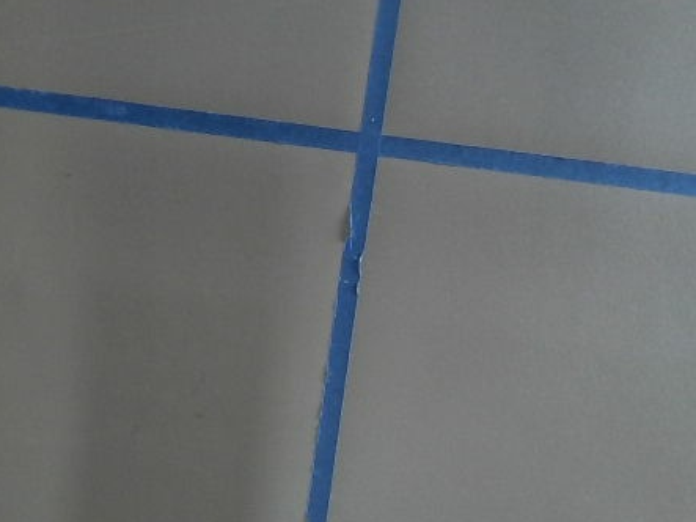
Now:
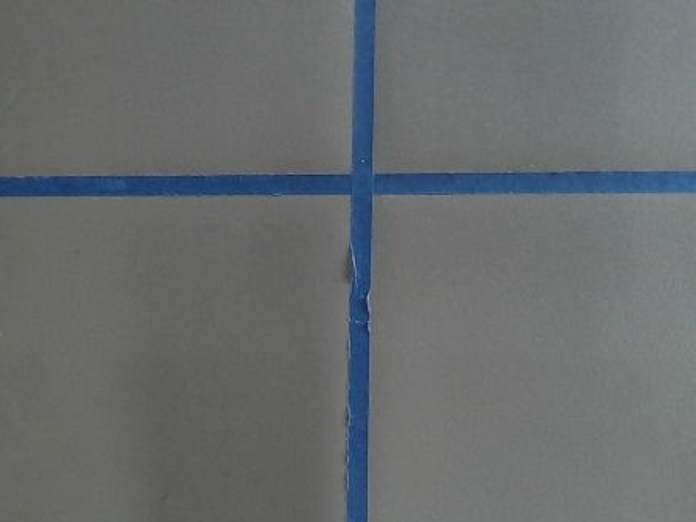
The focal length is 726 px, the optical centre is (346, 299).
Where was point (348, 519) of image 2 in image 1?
[314, 471]
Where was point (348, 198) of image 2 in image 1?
[352, 156]
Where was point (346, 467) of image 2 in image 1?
[318, 421]
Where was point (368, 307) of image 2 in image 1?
[359, 268]
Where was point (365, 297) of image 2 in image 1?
[357, 259]
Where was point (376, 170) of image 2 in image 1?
[385, 132]
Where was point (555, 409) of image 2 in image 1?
[527, 389]
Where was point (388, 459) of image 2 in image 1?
[361, 419]
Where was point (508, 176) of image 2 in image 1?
[515, 156]
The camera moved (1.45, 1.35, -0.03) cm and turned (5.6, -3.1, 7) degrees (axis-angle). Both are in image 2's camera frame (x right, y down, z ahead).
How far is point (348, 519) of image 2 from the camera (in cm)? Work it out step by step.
Match in image 1: (314, 471)
Lens distortion: small
Corrected for the turn = (314, 471) rotated by (-5.6, 3.1, -7) degrees = (379, 548)
Parallax in x = 379 - 348 = 31 px
Pixels from centre = 379 - 346 = 33 px
Depth = (focal length · move right - pixels from centre · move ahead) / parallax = (726 · 1.45 - 33 · (-0.03)) / 31 = (1052.7 - (-0.99)) / 31 = 1053.69 / 31 = 34.0 cm
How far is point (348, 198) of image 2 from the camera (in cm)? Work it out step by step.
Match in image 1: (352, 156)
Lens distortion: small
Corrected for the turn = (352, 156) rotated by (-5.6, 3.1, -7) degrees = (378, 226)
Parallax in x = 378 - 348 = 30 px
Pixels from centre = 378 - 346 = 32 px
Depth = (focal length · move right - pixels from centre · move ahead) / parallax = (726 · 1.45 - 32 · (-0.03)) / 30 = (1052.7 - (-0.96)) / 30 = 1053.66 / 30 = 35.1 cm
